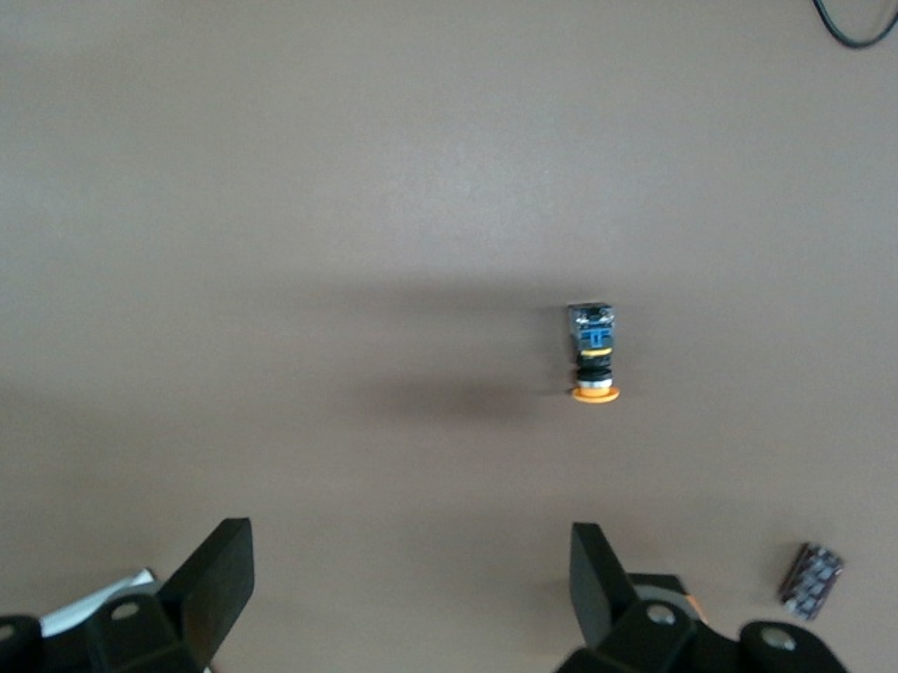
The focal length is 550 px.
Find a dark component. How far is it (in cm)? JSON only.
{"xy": [815, 571], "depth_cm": 47.9}
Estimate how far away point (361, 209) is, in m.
0.46
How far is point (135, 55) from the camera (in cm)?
45.0
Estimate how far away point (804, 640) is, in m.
0.09
